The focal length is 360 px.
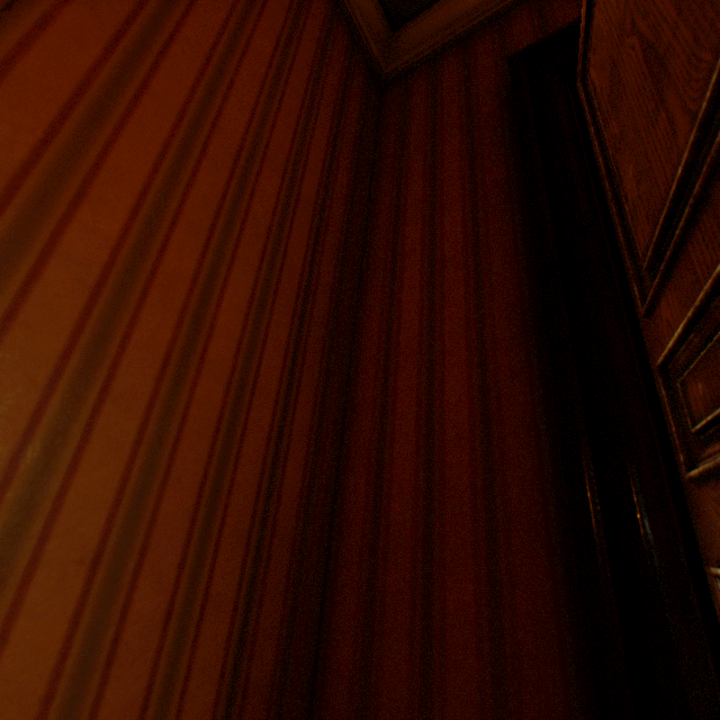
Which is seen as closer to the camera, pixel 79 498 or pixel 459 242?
pixel 79 498

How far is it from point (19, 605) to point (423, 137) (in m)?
1.95

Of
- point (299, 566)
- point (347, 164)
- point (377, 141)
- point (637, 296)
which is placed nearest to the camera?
point (637, 296)

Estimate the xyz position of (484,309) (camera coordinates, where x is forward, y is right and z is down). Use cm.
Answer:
(112, 39, -16)

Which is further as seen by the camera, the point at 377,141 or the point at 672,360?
the point at 377,141

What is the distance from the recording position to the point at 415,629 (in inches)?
34.3

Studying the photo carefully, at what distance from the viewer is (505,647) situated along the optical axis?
2.52ft

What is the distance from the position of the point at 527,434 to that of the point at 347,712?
0.81 metres

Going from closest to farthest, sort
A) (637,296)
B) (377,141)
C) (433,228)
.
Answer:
1. (637,296)
2. (433,228)
3. (377,141)

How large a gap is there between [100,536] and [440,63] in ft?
7.67

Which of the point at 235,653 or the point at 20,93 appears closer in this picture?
the point at 20,93

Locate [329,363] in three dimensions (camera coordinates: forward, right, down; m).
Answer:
(1.23, -0.11, 0.01)

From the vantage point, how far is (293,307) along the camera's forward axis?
1.12 meters

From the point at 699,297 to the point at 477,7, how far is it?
6.61 feet

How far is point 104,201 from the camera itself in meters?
0.69

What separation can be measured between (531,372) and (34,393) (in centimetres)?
105

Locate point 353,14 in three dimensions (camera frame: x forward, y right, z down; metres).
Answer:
(1.77, -0.03, -1.70)

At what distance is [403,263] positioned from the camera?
4.58 ft

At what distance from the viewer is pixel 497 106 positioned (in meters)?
1.47

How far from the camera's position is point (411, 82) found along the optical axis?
191 centimetres

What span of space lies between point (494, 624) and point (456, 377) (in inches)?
23.8

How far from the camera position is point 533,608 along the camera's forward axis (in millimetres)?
769

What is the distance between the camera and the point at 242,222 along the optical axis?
99 cm
